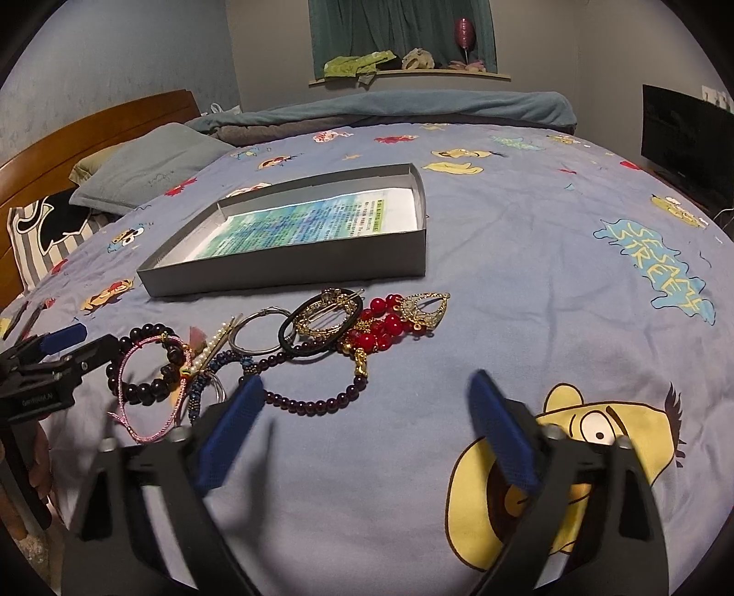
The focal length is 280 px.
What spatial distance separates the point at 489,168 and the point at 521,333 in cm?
36.7

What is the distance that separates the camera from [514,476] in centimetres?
6.3

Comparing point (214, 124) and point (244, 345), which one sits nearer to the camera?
point (244, 345)

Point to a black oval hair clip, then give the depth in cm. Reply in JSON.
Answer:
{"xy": [321, 323], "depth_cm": 17.4}

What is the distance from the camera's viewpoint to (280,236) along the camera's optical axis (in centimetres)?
29.9

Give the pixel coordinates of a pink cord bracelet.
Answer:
(137,394)

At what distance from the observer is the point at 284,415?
0.130m

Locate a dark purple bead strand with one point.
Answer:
(316, 404)

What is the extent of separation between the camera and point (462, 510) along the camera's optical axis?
8.1 centimetres

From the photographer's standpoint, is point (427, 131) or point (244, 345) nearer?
point (244, 345)

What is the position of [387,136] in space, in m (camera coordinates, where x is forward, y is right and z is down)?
(0.751, 0.075, -0.498)

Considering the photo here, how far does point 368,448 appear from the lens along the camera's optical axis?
11.0 cm

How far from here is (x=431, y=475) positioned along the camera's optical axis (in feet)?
0.314

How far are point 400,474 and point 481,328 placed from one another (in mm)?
89

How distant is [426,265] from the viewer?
8.09 inches

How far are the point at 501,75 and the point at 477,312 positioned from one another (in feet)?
8.030

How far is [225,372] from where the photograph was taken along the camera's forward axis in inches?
6.20

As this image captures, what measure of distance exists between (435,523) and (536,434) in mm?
53

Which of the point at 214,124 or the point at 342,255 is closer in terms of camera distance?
the point at 342,255

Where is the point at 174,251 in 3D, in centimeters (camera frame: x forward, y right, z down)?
(29.4, -23.6, -6.1)

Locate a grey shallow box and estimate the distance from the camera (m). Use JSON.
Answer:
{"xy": [293, 271], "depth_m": 0.205}
